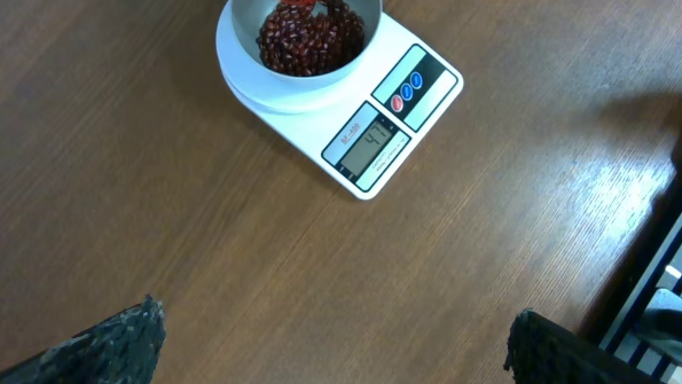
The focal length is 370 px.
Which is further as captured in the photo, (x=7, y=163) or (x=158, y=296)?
(x=7, y=163)

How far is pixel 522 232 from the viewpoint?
34.3 cm

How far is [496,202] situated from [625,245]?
0.12 m

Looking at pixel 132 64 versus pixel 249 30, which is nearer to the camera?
pixel 249 30

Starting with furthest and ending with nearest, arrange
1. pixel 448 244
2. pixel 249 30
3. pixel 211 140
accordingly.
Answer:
pixel 211 140
pixel 448 244
pixel 249 30

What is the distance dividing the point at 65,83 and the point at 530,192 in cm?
47.8

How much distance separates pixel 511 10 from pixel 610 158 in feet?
0.58

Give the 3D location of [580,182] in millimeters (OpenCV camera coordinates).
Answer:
(226, -9, 348)

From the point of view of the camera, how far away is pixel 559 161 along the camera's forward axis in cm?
35.2

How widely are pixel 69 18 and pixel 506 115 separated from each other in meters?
0.47

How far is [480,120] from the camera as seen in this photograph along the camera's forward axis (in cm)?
36.1

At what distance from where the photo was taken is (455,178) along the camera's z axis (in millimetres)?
353

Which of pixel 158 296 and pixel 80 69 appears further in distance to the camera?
pixel 80 69

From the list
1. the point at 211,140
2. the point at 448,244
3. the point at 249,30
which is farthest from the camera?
the point at 211,140

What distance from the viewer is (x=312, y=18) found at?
33.1 cm

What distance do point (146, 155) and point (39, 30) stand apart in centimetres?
18.8

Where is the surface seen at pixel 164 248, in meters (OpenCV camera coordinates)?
(-0.168, 0.053, 0.352)

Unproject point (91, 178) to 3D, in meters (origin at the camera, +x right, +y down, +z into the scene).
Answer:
(-0.247, -0.014, 0.366)

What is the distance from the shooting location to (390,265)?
0.34 m

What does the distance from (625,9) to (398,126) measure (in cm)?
26.7

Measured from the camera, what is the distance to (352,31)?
1.081ft

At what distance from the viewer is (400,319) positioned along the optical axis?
33.4 cm

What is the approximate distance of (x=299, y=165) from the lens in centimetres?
36.0
